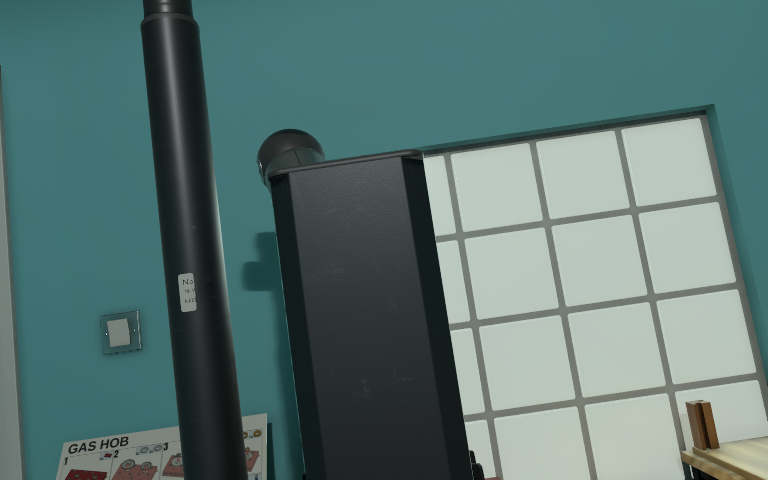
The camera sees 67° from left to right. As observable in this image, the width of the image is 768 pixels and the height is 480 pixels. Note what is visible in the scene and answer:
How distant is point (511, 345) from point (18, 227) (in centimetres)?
113.5

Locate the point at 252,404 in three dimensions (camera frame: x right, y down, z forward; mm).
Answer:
(-282, 353, 1256)

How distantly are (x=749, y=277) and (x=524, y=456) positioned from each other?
63.2 cm

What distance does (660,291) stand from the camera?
1.304 m

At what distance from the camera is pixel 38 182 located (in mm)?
1328

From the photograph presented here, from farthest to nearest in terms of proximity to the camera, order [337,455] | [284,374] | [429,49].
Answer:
[429,49] → [284,374] → [337,455]

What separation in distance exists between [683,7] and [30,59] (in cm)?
152.2

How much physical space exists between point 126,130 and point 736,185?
1378mm

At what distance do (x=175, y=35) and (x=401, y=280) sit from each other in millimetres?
311

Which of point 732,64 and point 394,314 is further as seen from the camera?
point 732,64

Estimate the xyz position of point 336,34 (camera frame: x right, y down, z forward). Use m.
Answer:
(-0.110, -0.478, 1.359)

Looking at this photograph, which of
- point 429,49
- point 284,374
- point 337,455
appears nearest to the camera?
point 337,455

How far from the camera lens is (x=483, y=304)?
1307 millimetres

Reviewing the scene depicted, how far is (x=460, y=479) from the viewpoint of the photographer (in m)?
0.408

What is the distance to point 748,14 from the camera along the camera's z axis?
4.418 feet

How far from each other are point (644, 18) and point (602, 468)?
101.6cm

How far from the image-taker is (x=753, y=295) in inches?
50.42

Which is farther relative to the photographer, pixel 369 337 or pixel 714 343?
pixel 714 343

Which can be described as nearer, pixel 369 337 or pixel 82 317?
pixel 369 337

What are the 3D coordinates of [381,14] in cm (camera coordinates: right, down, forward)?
(-0.6, -52.6, 136.4)

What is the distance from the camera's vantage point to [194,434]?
0.479 metres

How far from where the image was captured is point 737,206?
1.291 meters

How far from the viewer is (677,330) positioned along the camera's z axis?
1.292 meters
